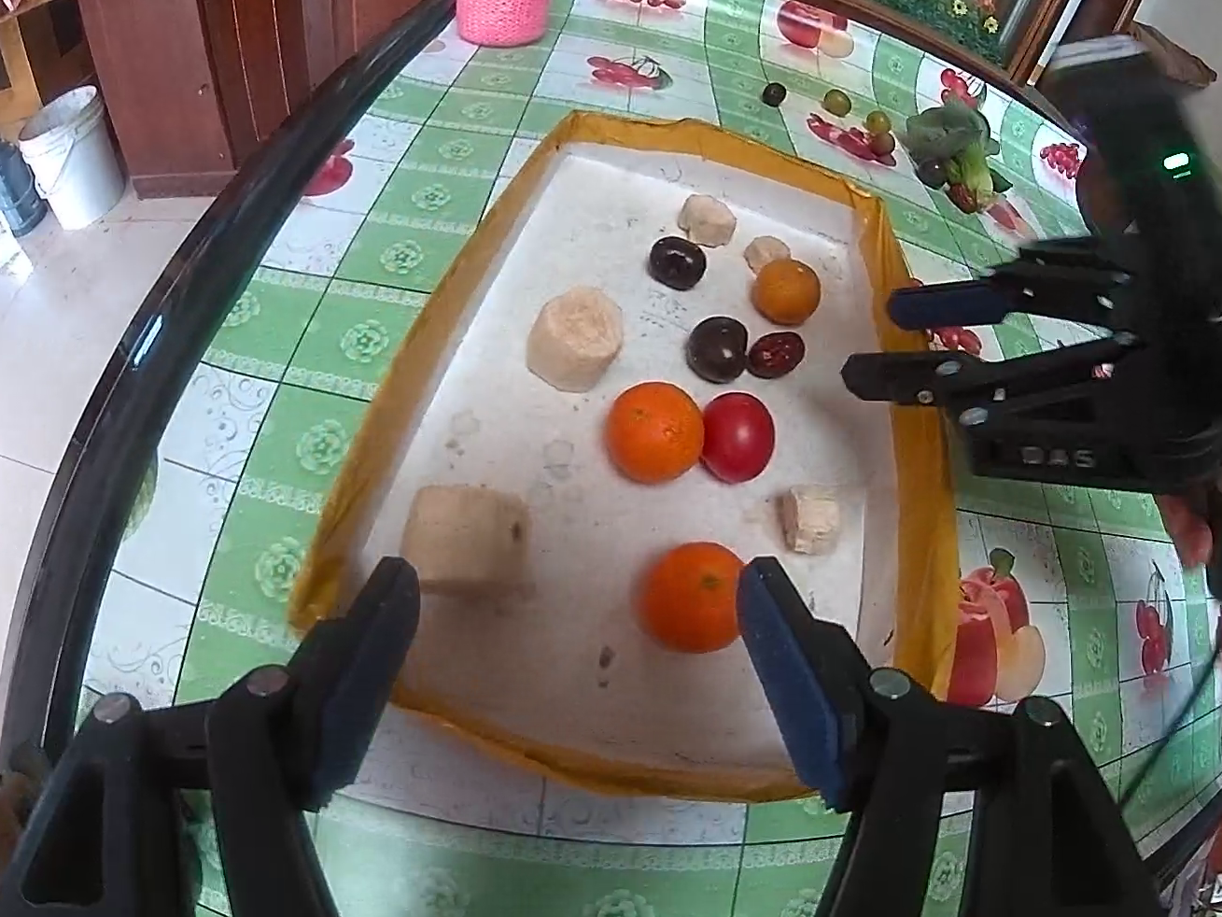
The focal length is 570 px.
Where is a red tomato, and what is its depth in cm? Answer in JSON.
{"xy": [739, 436], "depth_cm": 19.8}
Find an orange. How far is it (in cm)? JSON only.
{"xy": [655, 431], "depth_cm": 19.1}
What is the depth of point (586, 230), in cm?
27.6
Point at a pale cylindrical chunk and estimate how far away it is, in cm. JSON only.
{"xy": [469, 541], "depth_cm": 15.4}
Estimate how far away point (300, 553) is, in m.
0.174
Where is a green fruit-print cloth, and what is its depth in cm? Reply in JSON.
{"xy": [417, 203], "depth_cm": 27.3}
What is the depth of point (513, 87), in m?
0.356
